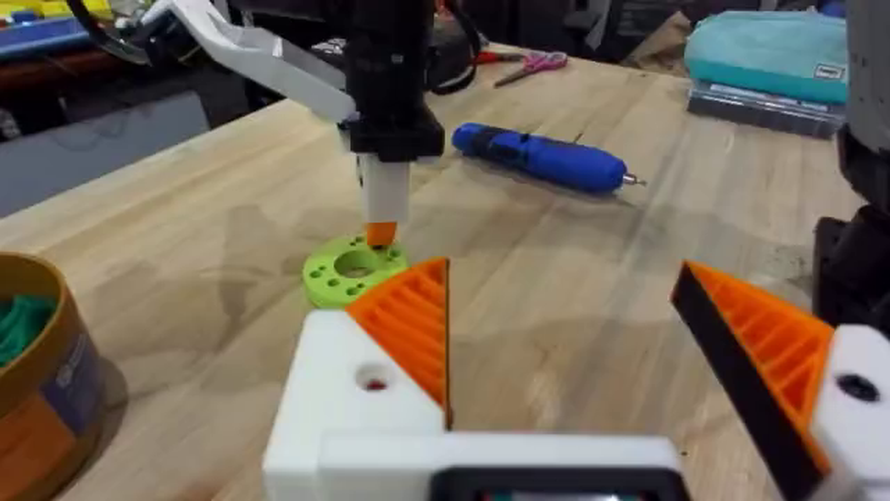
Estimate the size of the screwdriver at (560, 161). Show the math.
Real span ≈ 22.7 cm
Edge pixels: (454, 135), (644, 183)
Span in pixels = √((644 − 454)² + (183 − 135)²) = 196 px
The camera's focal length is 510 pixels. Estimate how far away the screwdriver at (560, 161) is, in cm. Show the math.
Distance = focal length × real span ÷ span in pixels = 510 × 22.7 ÷ 196 = 59.1 cm
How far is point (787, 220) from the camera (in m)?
0.52
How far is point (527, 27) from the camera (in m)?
1.90
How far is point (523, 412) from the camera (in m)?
0.34
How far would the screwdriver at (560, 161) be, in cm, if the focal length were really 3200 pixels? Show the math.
Distance = focal length × real span ÷ span in pixels = 3200 × 22.7 ÷ 196 = 370.6 cm
